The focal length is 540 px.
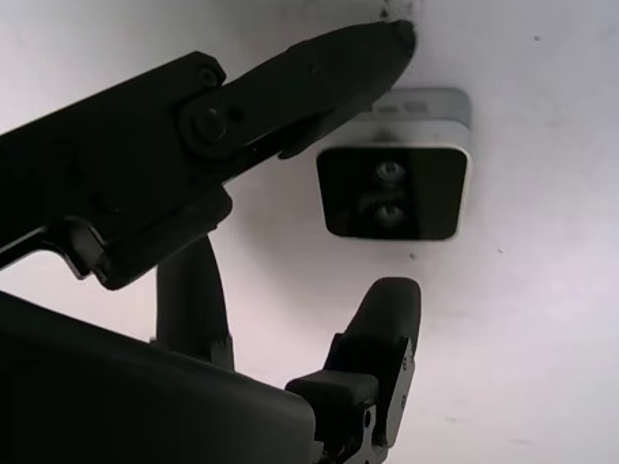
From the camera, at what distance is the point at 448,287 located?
236 mm

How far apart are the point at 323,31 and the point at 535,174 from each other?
0.082m

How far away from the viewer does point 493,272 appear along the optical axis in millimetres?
223

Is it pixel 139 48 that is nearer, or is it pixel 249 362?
pixel 139 48

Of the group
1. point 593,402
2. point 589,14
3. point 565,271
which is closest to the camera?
point 589,14

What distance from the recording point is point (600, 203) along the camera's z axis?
182 mm

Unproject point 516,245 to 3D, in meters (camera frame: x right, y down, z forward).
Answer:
(0.077, 0.005, 0.207)

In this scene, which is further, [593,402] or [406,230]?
[593,402]

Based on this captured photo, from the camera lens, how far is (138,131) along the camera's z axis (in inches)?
3.27

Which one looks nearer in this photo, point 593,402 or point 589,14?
point 589,14

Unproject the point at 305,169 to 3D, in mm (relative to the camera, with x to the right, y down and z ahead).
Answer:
(-2, -22, 192)

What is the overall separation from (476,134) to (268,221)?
0.089 metres

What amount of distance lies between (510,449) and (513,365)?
5.71 inches

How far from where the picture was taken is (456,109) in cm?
15.1

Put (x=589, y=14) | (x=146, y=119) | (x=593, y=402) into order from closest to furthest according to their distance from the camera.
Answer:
1. (x=146, y=119)
2. (x=589, y=14)
3. (x=593, y=402)

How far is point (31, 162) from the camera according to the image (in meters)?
0.073

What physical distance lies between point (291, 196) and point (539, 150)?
0.086 meters

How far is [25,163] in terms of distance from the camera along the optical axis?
0.072 metres

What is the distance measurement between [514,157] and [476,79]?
32 mm

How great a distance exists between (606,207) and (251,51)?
0.125m

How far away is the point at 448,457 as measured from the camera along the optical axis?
0.430m

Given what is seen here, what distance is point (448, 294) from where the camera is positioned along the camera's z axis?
0.793 ft

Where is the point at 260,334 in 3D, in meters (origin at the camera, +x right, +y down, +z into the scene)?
(-0.029, 0.059, 0.306)
